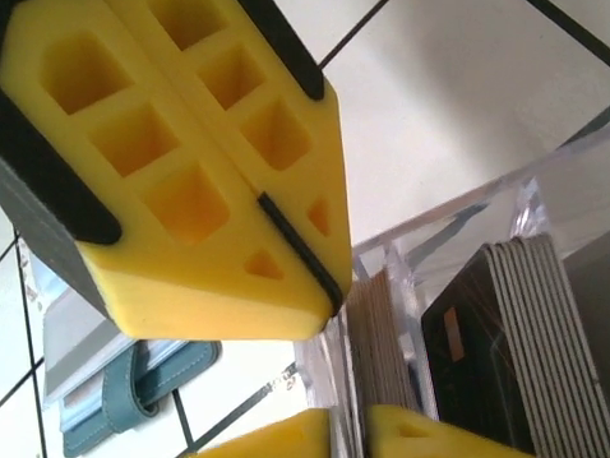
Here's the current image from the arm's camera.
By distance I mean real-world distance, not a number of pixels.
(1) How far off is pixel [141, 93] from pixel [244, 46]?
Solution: 2.0 cm.
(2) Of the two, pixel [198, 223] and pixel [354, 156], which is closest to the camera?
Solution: Pixel [198, 223].
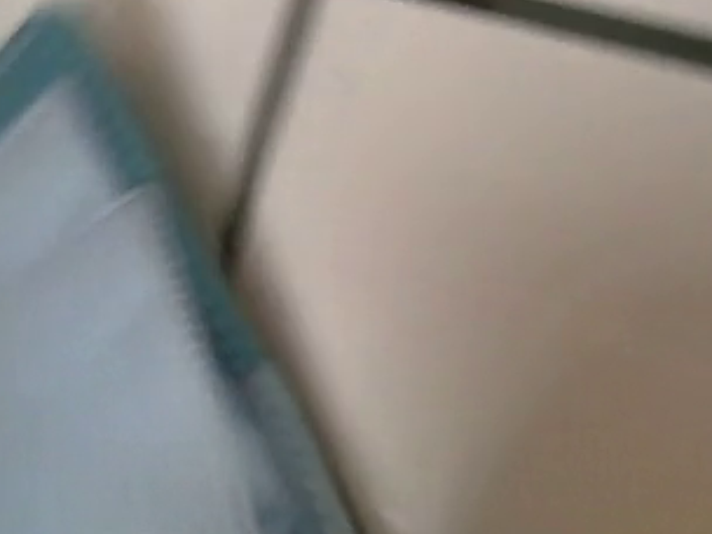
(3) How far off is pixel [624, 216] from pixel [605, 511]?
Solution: 3.1 cm.
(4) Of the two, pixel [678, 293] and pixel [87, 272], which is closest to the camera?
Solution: Pixel [678, 293].
